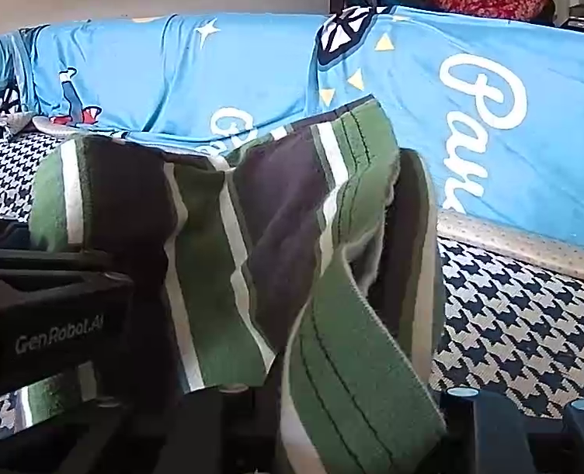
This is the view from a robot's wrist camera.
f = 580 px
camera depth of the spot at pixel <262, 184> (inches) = 8.4
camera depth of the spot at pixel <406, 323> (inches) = 4.9
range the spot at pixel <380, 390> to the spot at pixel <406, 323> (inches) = 1.3
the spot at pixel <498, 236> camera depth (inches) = 17.6
